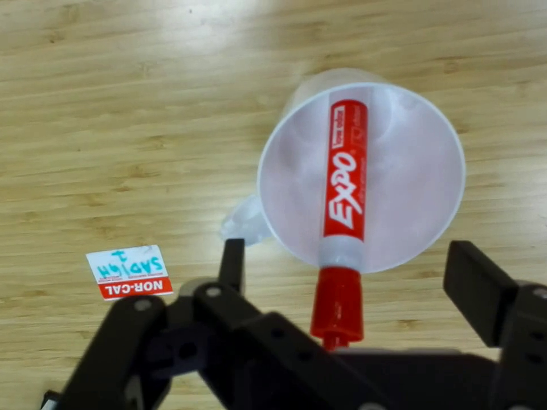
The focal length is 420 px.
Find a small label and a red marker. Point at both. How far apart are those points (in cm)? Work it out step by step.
Small label: at (129, 271), depth ≈ 28.1 cm
Red marker: at (344, 182), depth ≈ 16.1 cm
Difference in the image plane ≈ 13.4 cm
Depth difference = 28.1 − 16.1 = 12.0 cm
Distance = √(difference in the image plane² + depth difference²) = √(13.4² + 12.0²) = 18.0 cm
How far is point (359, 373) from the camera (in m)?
0.09
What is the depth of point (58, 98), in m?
0.23
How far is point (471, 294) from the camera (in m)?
0.14
